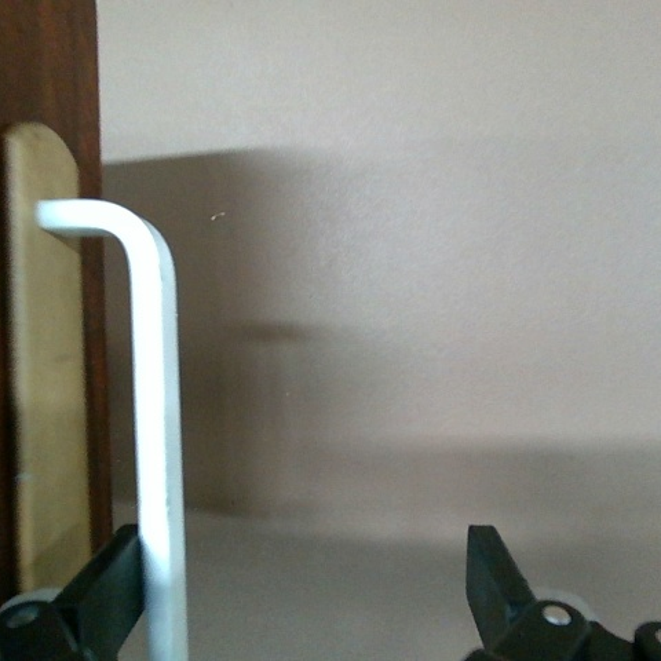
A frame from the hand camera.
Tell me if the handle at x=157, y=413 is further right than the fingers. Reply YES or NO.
NO
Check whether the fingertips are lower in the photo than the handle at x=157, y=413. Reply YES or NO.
YES
